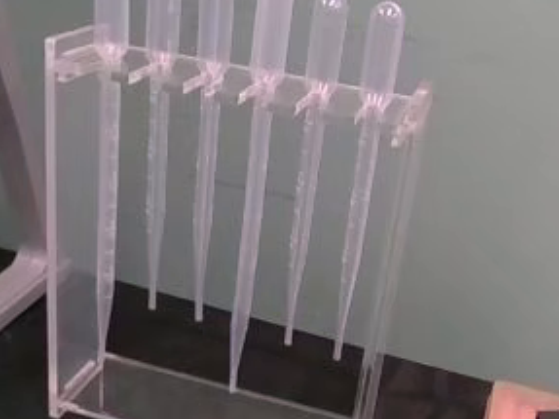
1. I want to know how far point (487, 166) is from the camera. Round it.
72 cm.
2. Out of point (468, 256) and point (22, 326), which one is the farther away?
Point (468, 256).
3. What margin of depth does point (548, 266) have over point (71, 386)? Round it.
35 cm.
